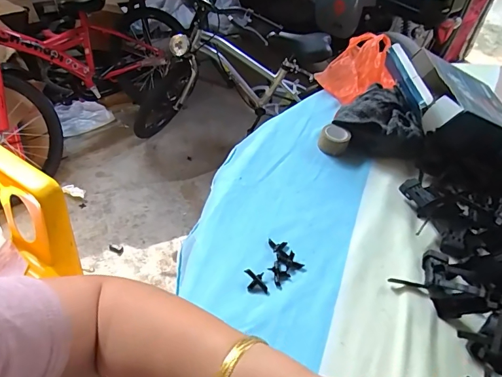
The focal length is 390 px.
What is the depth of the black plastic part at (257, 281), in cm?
37.3
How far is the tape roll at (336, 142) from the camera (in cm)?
52.1
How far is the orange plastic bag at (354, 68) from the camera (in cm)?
63.4
